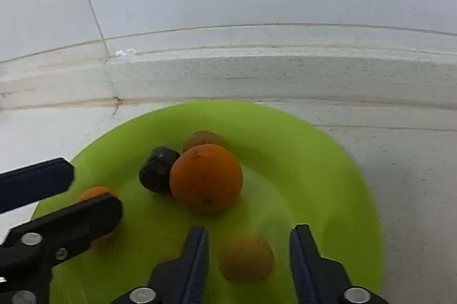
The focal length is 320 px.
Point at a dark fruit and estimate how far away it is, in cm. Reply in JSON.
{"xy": [155, 171], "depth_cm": 19.2}
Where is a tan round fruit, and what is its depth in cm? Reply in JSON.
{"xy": [254, 266], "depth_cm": 14.7}
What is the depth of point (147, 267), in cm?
17.1
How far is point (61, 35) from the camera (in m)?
0.265
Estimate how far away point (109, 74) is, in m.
0.276
